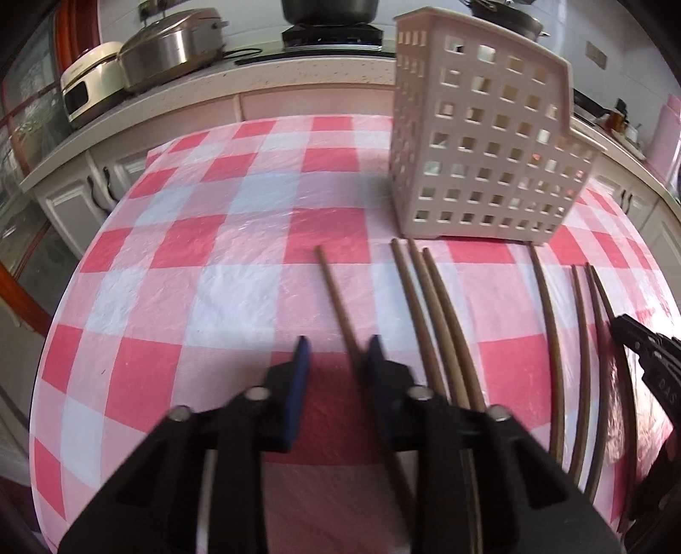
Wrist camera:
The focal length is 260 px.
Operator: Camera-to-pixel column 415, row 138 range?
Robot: 5 inches
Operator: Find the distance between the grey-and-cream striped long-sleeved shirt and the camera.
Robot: not in this picture
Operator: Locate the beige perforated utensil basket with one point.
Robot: column 477, row 141
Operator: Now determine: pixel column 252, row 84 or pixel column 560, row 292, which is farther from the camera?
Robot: pixel column 252, row 84
